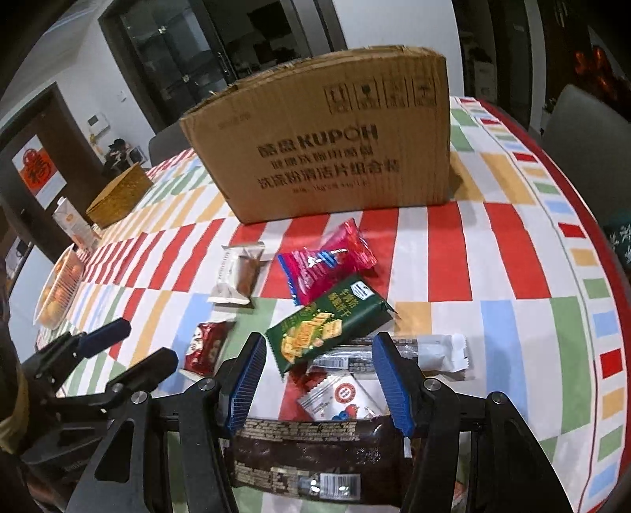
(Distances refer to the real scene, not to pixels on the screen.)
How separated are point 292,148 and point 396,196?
0.107 meters

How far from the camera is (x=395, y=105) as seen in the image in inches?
5.56

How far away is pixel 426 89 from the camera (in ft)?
0.407

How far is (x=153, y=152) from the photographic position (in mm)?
762

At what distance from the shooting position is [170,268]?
11.12 inches

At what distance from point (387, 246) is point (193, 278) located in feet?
0.699

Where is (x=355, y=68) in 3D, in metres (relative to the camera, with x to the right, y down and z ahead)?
(0.025, -0.138, 0.122)

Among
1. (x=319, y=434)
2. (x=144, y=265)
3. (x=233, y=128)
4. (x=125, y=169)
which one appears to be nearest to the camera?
(x=319, y=434)

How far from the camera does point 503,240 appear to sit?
174 mm

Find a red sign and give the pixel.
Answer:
[38,173]

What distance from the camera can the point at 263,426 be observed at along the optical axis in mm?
129

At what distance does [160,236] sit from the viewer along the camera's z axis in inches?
13.69

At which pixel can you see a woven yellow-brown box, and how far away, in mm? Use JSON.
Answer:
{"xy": [118, 195], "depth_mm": 469}

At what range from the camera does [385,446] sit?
0.331 ft

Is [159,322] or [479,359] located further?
[159,322]

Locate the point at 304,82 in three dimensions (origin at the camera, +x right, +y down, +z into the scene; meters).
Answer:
(-0.010, -0.135, 0.135)

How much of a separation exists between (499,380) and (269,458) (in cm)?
15.6

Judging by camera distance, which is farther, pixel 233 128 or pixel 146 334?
pixel 146 334

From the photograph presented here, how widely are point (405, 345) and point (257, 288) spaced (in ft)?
0.453
